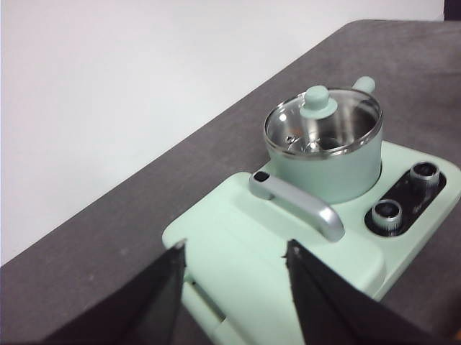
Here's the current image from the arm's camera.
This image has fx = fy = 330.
Question: Figure out whether the mint-green cylindrical steamer pot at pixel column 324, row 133 lies left or right of the hand.
[A] left
[B] right
Answer: B

Question: What is the projected distance from the fingertips to the mint-green cylindrical steamer pot along the approach direction?
[A] 69 centimetres
[B] 146 centimetres
[C] 32 centimetres
[D] 15 centimetres
Answer: C

